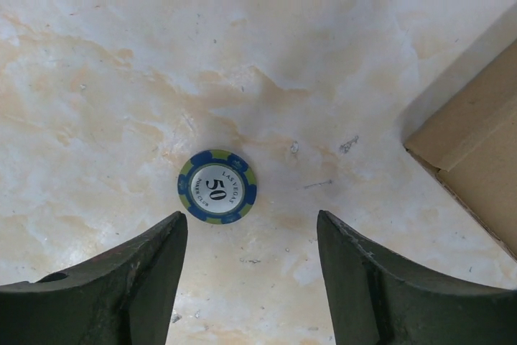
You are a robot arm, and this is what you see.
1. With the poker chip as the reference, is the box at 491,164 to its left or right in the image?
Right
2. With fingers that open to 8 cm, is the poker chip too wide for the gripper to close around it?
No
